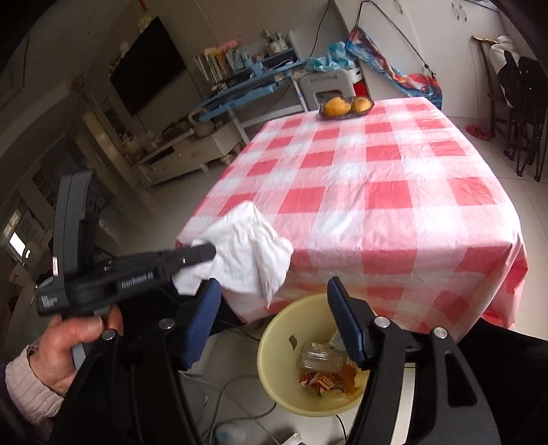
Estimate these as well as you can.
Tell me which of the surface at [155, 210] and the surface at [366, 194] sits nearer to the lens.
The surface at [366, 194]
Checking: how far is the bin @ [274, 356] from the surface at [450, 206]? Roughly is fine.
360 mm
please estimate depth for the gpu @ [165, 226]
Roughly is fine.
Gpu not visible
